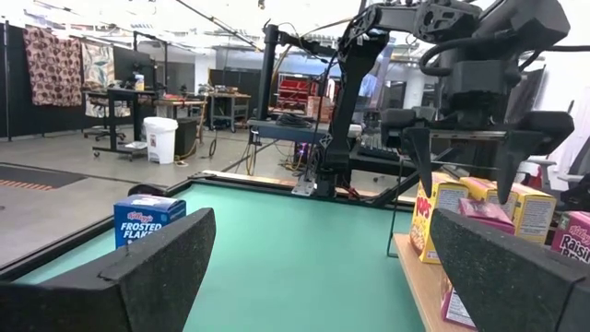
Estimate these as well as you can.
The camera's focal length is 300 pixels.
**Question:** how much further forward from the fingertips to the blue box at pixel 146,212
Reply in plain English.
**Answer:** 22.0 centimetres along the approach axis.

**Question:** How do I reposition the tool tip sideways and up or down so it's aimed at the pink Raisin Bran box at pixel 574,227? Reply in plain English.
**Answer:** Move the gripper 29.8 centimetres right and 11.7 centimetres down.

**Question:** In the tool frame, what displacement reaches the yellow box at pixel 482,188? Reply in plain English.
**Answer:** The fingertips will meet the yellow box at pixel 482,188 after a gripper-frame move of 24.0 centimetres right, 10.7 centimetres down and 27.4 centimetres forward.

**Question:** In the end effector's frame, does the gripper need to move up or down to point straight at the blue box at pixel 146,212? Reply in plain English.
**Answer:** For pointing at the blue box at pixel 146,212, the required vertical shift in the gripper's frame is down.

